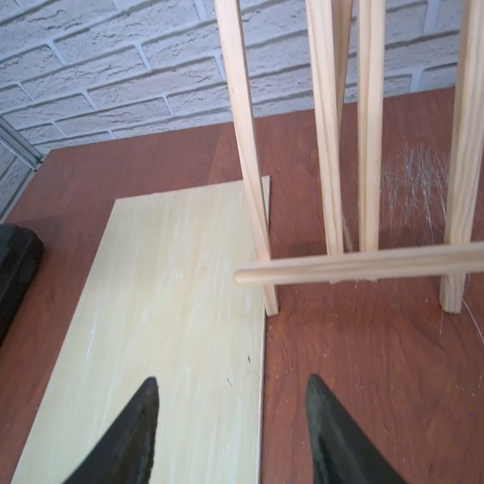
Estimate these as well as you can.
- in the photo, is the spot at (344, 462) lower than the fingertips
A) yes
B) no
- A
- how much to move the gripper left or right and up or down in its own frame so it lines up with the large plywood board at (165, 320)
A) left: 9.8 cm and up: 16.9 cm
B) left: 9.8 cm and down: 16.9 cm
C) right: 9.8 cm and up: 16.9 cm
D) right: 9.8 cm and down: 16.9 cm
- B
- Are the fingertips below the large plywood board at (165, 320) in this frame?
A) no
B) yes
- B
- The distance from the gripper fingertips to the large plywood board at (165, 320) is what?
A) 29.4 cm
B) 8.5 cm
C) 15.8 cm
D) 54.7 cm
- A
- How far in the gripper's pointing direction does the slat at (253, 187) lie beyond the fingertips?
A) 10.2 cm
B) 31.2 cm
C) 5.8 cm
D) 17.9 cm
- D
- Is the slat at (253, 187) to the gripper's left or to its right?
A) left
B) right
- B
